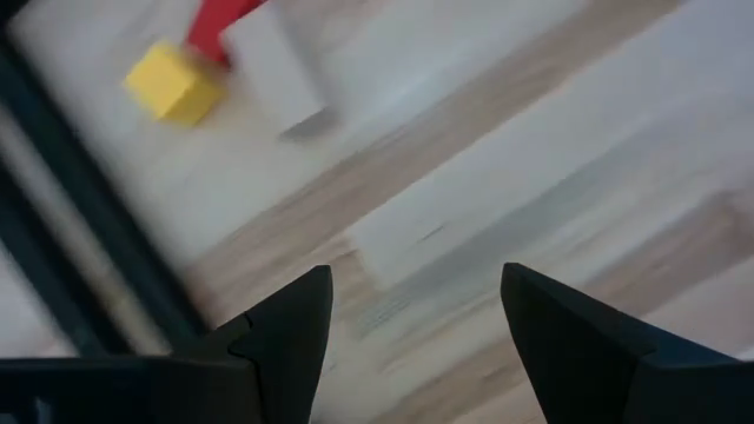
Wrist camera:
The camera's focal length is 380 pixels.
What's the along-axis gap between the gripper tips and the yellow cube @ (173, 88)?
114 millimeters
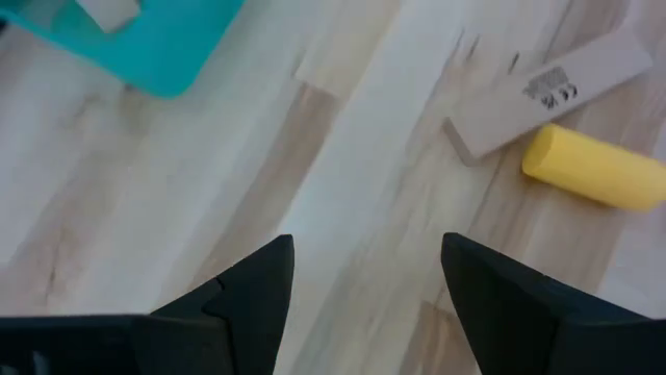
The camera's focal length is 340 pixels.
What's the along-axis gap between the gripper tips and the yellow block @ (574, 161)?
71 millimeters
